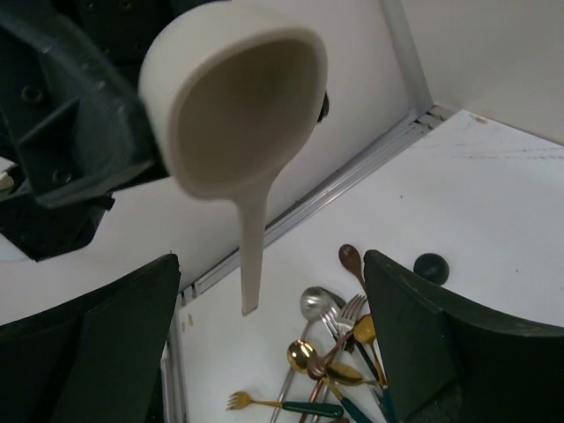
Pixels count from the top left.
- Checking alignment with the green-handled fork at pixel (240, 400): does the arm go left or right?
- Left.
- Checking alignment with the copper spoon at pixel (349, 256): does the arm go left or right?
- Right.
- The copper spoon at pixel (349, 256): how far in front of the fingers, along the direction the hand points? No need to be exact. Say it as you would aloud.
- Two hundred twenty-five millimetres.
- What forward advance puts the fingertips level with the green-handled fork at pixel (240, 400)? No need to be exact. Say it as you would aloud.
- Thirty-two millimetres.
